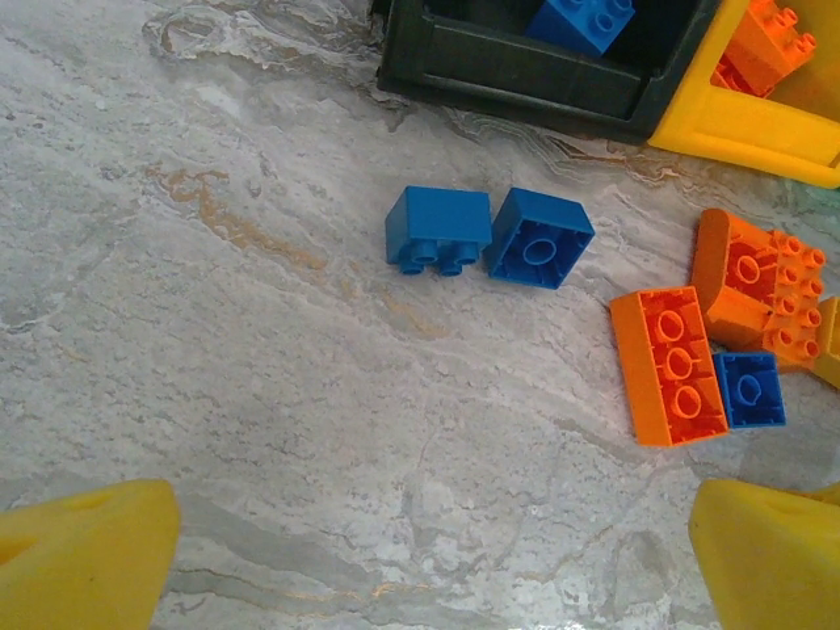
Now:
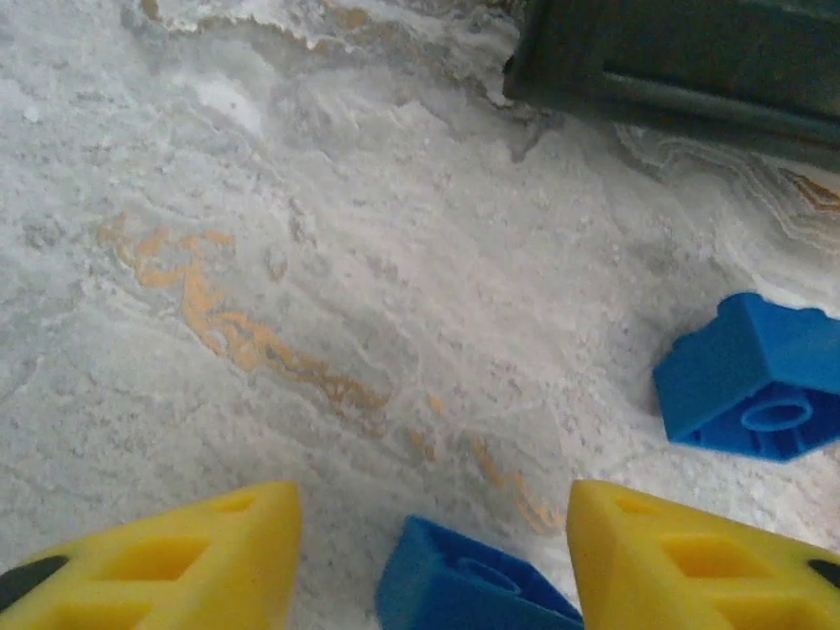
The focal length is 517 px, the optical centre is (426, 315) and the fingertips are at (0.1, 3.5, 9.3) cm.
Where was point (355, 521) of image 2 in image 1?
[313, 332]
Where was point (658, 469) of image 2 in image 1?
[489, 302]
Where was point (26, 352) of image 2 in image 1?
[107, 238]
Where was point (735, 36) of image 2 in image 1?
[489, 56]
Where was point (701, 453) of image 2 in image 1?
[513, 291]
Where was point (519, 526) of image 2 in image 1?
[410, 335]
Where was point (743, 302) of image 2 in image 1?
[513, 190]
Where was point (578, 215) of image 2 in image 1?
[430, 161]
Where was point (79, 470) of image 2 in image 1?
[144, 305]
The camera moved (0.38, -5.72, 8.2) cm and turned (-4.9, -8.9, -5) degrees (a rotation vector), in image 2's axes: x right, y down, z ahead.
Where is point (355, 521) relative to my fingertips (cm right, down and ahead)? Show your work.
Same point in image 1: (313, 332)
Lens distortion: small
Corrected for the turn = (313, 332) rotated by (4.9, 8.9, 5) degrees = (396, 282)
Parallax in y = 282 - 521 = -239 px
Pixels from centre = 282 - 315 = -33 px
Depth = (focal length * move down - pixels from centre * move ahead) / parallax = (517 * (-5.72) - (-33) * 8.2) / (-239) = (-2957.24 - (-270.6)) / (-239) = -2686.64 / (-239) = 11.2 cm
Right of the camera = (x - centre x) * depth / focal length = (355 - 426) * 11.2 / 517 = -1.5 cm
Down from the camera = (y - centre y) * depth / focal length = (521 - 315) * 11.2 / 517 = 4.5 cm
From the fingertips = (right, down, depth) - fingertips = (-1.5, 4.5, 11.2) - (0.1, 3.5, 9.3) = (-1.6, 1.0, 1.9) cm
Between the fingers? maybe
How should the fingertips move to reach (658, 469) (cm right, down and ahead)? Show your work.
Same point in image 1: (489, 302)
Lens distortion: small
Corrected for the turn = (489, 302) rotated by (4.9, 8.9, 5) degrees = (576, 266)
Parallax in y = 266 - 469 = -203 px
Pixels from centre = 266 - 315 = -49 px
Depth = (focal length * move down - pixels from centre * move ahead) / parallax = (517 * (-5.72) - (-49) * 8.2) / (-203) = (-2957.24 - (-401.8)) / (-203) = -2555.44 / (-203) = 12.6 cm
Right of the camera = (x - centre x) * depth / focal length = (658 - 426) * 12.6 / 517 = 5.7 cm
Down from the camera = (y - centre y) * depth / focal length = (469 - 315) * 12.6 / 517 = 3.8 cm
From the fingertips = (right, down, depth) - fingertips = (5.7, 3.8, 12.6) - (0.1, 3.5, 9.3) = (5.6, 0.3, 3.3) cm
Between the fingers? no
